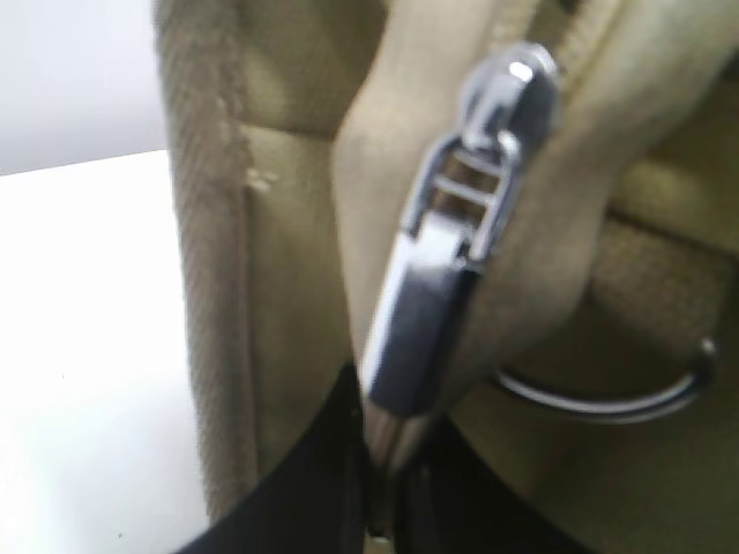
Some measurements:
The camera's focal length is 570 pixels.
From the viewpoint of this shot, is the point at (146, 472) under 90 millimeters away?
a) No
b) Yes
a
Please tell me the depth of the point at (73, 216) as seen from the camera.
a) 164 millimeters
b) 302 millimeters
b
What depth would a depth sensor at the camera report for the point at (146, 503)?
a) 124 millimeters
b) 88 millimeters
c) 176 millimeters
c
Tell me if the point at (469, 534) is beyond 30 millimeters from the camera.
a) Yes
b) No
a
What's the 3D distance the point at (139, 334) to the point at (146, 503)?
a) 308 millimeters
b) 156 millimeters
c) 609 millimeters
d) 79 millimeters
d
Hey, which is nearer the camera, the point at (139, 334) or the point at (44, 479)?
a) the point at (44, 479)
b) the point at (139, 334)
a
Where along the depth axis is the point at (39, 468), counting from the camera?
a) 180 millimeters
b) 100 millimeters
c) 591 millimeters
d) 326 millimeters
a
